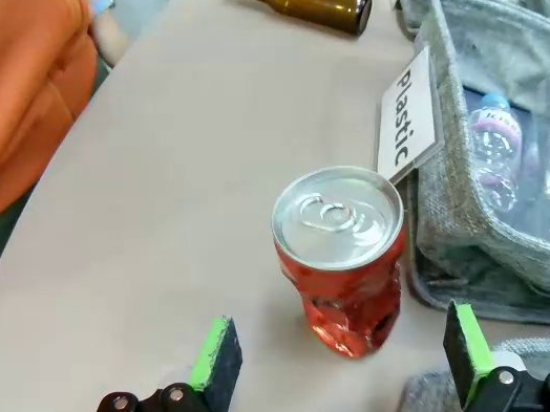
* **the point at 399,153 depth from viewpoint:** 27.2 centimeters
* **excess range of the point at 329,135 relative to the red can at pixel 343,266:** 19.7 centimeters
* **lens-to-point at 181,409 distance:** 8.6 centimeters
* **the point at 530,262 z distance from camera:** 17.4 centimeters
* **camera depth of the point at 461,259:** 22.1 centimeters
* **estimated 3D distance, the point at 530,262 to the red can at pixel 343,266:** 12.3 centimeters
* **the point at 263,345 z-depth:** 23.2 centimeters
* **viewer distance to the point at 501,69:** 34.2 centimeters
